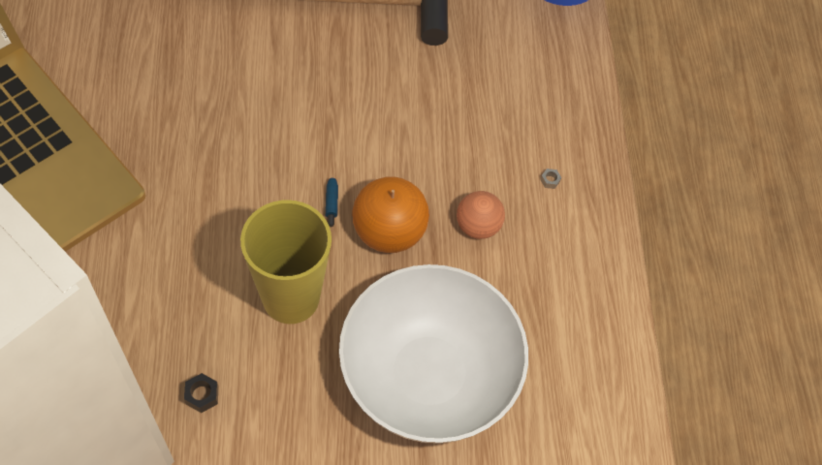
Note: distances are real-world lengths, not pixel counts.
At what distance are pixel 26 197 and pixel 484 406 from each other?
43.7cm

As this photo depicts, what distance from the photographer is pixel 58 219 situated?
92.2 cm

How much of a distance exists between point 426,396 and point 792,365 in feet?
3.17

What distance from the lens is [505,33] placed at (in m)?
1.07

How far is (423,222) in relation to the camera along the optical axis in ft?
2.98

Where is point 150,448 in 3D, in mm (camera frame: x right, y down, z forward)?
(-189, 156, 770)

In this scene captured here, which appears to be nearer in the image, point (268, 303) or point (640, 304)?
point (268, 303)

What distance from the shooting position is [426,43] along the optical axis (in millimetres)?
1049

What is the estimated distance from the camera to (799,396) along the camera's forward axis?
1621 millimetres

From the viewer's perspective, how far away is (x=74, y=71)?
1.01 m

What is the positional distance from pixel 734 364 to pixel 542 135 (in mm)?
790

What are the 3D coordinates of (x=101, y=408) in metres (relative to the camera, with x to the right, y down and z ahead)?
(-0.192, 0.109, 0.658)

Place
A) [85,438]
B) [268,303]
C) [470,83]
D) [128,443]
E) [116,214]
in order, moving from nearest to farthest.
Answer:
1. [85,438]
2. [128,443]
3. [268,303]
4. [116,214]
5. [470,83]

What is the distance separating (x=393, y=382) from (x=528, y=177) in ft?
0.79

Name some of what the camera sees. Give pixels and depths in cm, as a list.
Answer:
- cup [287,252]: 89.2 cm
- ball [481,214]: 91.9 cm

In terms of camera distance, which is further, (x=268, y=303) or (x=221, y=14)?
(x=221, y=14)

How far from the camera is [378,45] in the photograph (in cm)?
104.8

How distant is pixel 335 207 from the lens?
0.95 metres
